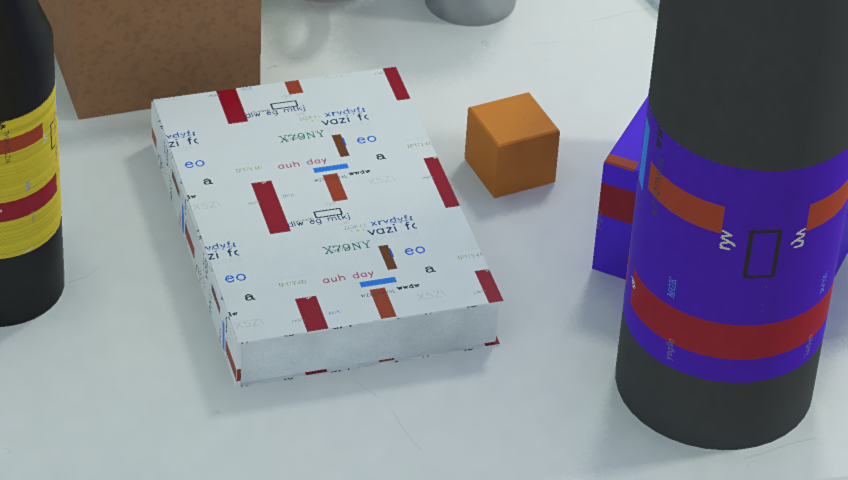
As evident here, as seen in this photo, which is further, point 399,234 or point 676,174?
point 399,234

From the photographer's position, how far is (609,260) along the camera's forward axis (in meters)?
1.322

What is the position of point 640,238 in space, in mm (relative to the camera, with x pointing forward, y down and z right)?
(1207, -1, 91)

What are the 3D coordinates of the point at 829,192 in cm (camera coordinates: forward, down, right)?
(116.5, -1.9, 16.4)

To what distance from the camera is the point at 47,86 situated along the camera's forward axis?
1.219 meters

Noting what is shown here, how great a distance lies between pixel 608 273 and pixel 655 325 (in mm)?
113

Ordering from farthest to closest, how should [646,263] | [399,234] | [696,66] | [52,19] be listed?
[52,19] → [399,234] → [646,263] → [696,66]

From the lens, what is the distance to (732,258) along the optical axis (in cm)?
117.3

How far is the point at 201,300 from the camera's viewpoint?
4.272ft

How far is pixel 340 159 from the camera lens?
1.342m

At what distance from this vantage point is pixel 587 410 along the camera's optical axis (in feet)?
4.128

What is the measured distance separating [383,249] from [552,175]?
118 mm

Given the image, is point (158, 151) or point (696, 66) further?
point (158, 151)

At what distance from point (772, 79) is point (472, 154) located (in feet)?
0.942

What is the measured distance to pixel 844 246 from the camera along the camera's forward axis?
133.3 cm

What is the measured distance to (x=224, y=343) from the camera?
1.271 m

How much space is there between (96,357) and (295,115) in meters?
0.169
